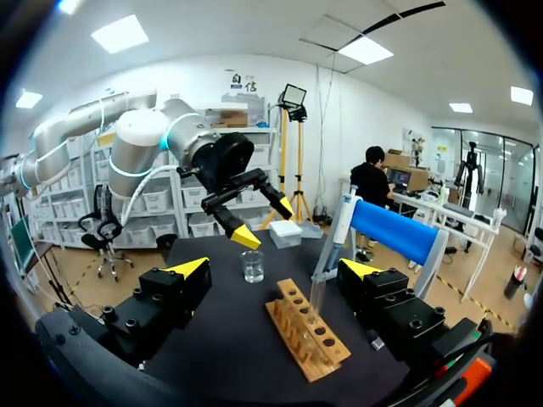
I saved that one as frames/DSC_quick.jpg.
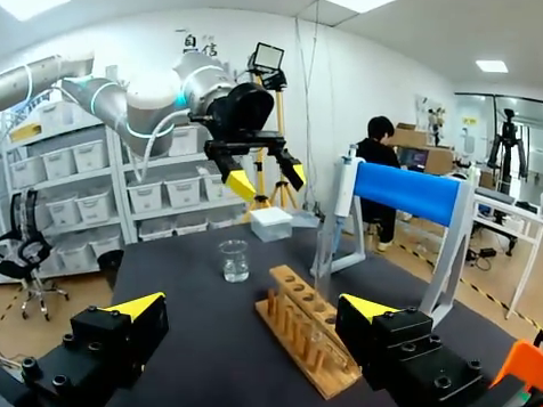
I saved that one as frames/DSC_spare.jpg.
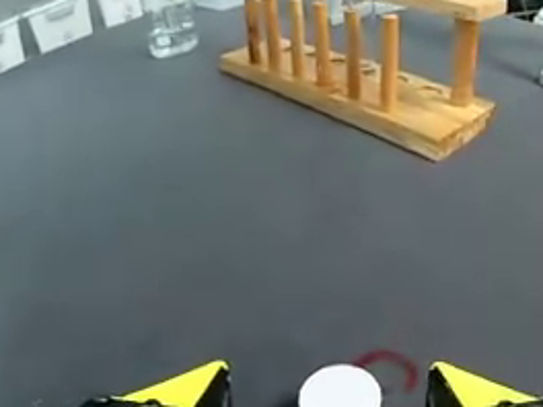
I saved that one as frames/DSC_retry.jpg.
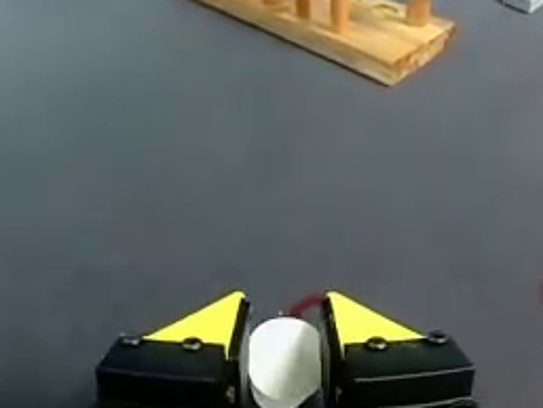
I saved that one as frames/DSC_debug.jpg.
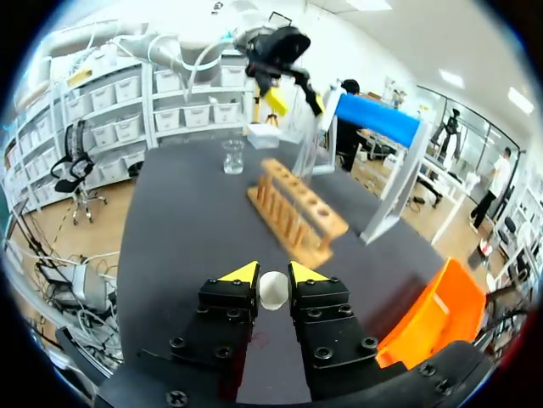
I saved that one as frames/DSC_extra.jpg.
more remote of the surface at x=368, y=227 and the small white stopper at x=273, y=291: surface at x=368, y=227
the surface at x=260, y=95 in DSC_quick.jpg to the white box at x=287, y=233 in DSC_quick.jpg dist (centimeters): 219.6
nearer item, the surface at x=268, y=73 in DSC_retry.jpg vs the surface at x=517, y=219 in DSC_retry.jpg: surface at x=517, y=219 in DSC_retry.jpg
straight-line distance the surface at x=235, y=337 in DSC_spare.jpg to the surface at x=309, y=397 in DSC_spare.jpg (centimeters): 17.1
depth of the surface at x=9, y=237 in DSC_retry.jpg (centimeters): 23.6
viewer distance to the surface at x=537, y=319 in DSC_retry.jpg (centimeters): 13.7
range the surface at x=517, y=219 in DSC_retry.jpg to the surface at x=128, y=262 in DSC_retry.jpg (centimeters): 18.7
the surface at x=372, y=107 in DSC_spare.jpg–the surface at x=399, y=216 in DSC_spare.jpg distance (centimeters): 160.5
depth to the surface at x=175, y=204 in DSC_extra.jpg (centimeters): 37.9
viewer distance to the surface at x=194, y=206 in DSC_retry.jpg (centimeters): 22.9
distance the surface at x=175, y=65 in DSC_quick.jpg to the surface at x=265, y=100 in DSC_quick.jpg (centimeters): 145.8
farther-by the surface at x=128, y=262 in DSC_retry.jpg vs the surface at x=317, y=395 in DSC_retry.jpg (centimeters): 9.4
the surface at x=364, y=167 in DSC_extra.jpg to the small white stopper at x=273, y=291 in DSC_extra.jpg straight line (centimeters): 267.0
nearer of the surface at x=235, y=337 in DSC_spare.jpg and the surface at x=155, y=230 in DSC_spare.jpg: surface at x=235, y=337 in DSC_spare.jpg
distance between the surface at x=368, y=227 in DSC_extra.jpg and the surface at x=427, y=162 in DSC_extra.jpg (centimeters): 155.1
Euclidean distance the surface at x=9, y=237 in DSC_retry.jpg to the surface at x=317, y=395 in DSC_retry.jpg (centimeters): 22.0
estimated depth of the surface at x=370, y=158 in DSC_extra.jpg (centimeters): 294.7
